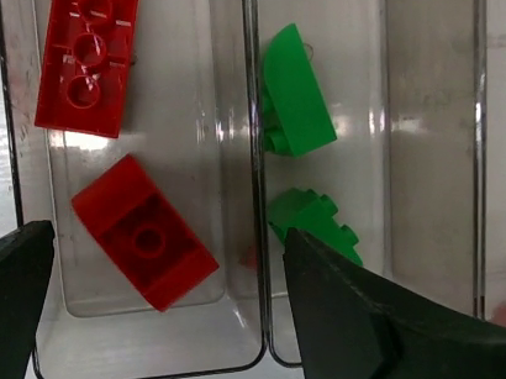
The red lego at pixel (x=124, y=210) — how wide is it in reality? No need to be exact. 32 mm
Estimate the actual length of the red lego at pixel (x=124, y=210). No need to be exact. 58 mm
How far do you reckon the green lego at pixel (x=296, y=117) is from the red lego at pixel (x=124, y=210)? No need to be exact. 75 mm
